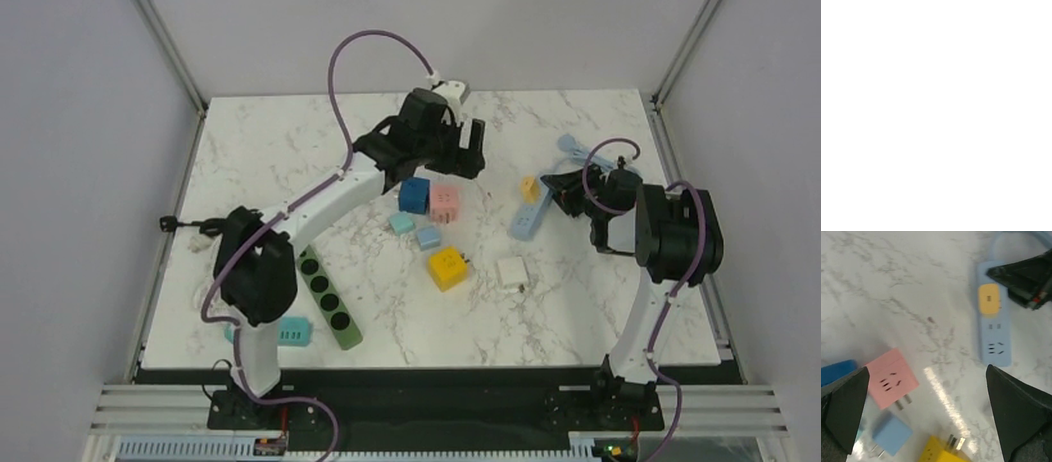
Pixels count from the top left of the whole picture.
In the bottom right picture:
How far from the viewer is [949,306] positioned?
0.354 m

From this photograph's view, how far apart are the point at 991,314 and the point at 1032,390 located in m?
0.253

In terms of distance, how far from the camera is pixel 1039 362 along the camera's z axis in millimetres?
394

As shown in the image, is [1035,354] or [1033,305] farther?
[1035,354]

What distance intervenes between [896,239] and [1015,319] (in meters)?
0.250

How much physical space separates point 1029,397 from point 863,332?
272 millimetres

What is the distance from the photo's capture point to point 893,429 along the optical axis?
288mm

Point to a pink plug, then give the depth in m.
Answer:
(891, 384), 0.262 m

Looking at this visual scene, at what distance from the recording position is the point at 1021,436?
0.310 feet

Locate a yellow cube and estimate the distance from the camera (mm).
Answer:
(944, 459), 273 mm

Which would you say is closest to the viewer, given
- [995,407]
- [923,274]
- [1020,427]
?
[1020,427]

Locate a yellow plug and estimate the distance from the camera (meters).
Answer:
[989, 299], 0.306 meters

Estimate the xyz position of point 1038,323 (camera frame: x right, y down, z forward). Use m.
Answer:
(0.192, -0.043, 0.400)

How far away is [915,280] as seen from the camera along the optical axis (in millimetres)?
341

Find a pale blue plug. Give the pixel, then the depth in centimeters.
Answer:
(891,435), 28.6 centimeters

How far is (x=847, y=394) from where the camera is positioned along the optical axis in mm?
108

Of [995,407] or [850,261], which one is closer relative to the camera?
[995,407]

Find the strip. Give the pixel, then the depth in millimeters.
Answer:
(995, 341), 338 millimeters

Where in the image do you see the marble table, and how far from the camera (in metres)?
[862, 280], 0.318 metres

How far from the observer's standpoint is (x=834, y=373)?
0.801ft

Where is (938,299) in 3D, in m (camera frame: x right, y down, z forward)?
(0.003, -0.079, 0.350)

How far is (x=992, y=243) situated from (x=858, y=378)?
366mm

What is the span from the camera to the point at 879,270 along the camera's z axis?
0.326m
